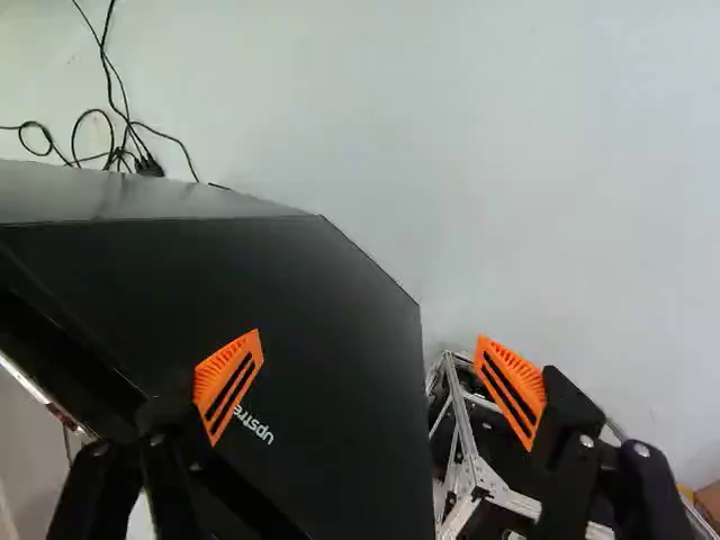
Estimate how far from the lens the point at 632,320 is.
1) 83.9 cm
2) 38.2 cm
1) 83.9 cm
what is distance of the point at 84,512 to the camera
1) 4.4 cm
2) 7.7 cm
2) 7.7 cm
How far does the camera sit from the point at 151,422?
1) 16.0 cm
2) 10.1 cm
2) 10.1 cm
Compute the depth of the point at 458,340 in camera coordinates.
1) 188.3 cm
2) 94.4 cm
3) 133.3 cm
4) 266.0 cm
2) 94.4 cm
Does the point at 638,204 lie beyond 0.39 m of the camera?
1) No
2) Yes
2) Yes
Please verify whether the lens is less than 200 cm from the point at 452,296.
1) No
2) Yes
2) Yes
